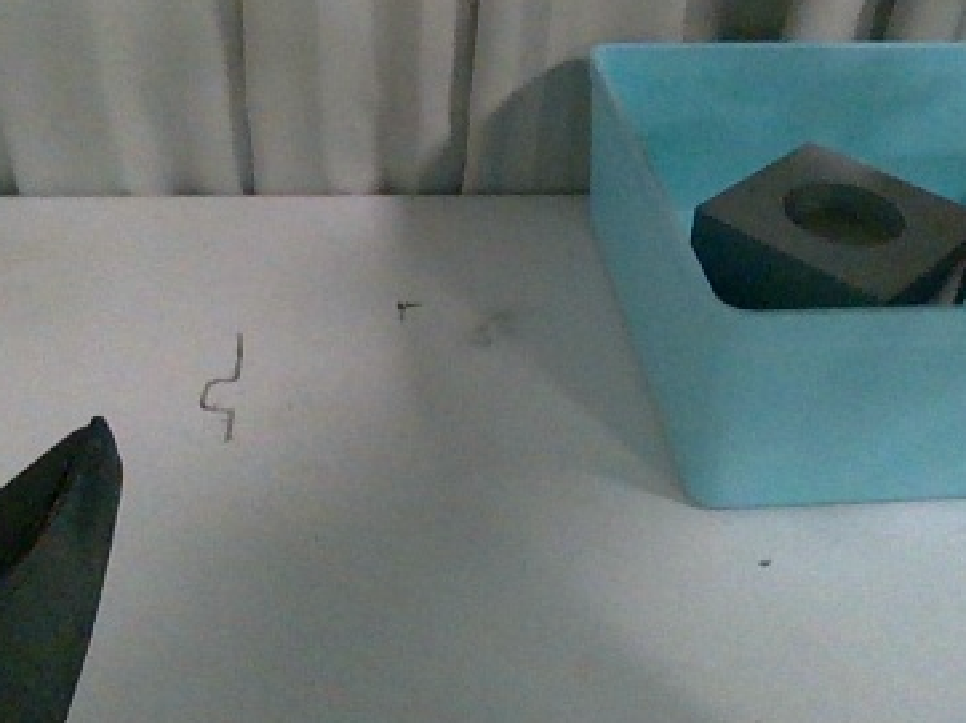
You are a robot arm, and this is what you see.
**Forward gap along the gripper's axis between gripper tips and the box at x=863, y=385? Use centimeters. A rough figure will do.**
22 centimeters

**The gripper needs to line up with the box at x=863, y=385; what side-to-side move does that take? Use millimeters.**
right: 145 millimeters

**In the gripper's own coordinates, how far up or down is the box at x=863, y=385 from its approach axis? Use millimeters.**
down: 173 millimeters

